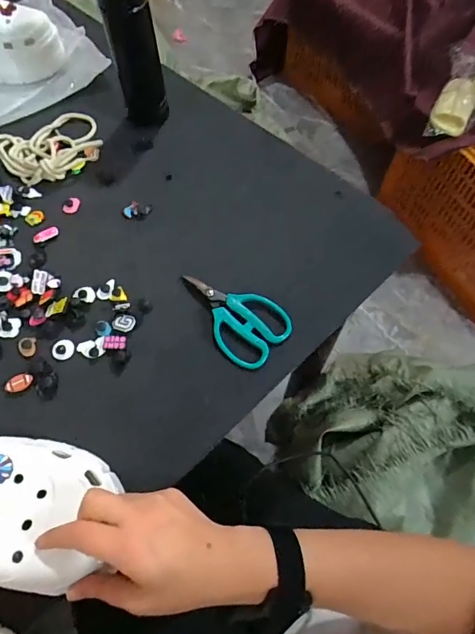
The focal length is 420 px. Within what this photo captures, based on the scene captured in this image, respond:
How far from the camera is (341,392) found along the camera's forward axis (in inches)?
36.21

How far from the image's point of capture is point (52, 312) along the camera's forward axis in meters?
0.50

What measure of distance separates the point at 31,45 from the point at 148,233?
41.4 cm

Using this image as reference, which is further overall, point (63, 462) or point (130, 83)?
point (130, 83)

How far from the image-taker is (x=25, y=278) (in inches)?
20.53

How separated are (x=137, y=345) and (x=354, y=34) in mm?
1603

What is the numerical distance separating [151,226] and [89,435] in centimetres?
27.7

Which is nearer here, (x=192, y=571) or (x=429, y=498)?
(x=192, y=571)

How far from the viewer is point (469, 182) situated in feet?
4.01

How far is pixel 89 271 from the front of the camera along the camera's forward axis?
528 millimetres

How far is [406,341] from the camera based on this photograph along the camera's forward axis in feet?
4.25

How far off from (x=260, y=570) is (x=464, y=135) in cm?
127.5

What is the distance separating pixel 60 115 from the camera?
665mm

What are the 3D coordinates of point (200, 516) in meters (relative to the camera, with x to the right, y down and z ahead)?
(-0.030, 0.162, 0.338)

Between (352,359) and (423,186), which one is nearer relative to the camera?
(352,359)

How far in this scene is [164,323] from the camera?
1.601 feet

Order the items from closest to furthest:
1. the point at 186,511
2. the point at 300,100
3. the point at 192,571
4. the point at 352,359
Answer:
1. the point at 192,571
2. the point at 186,511
3. the point at 352,359
4. the point at 300,100

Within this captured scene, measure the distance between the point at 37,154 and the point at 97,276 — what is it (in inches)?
9.80

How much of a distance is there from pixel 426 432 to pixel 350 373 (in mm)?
187

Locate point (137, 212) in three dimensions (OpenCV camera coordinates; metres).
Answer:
(-0.137, -0.143, 0.567)

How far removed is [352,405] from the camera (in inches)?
35.21

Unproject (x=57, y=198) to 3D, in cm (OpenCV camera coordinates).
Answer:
(-25.6, -16.8, 59.0)

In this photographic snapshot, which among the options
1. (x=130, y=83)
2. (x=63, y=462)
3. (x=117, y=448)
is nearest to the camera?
(x=63, y=462)
